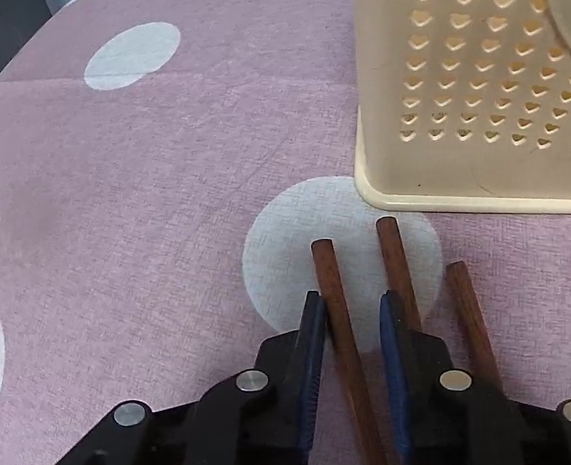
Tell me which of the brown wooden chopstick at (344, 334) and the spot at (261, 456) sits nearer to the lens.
the spot at (261, 456)

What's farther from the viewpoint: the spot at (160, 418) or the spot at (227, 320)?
the spot at (227, 320)

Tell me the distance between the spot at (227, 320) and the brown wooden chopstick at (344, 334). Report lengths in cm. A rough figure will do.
4 centimeters

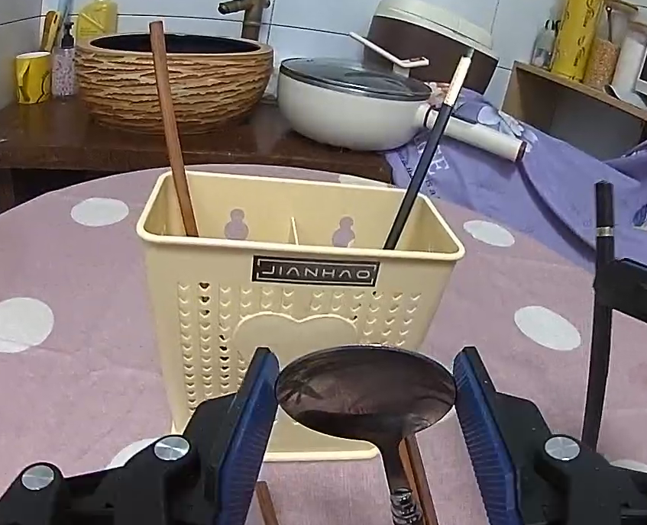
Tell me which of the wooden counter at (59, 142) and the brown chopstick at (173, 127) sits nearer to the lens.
the brown chopstick

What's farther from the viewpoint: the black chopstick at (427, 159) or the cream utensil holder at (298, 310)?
the black chopstick

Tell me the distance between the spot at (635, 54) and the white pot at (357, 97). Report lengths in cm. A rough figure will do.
73 centimeters

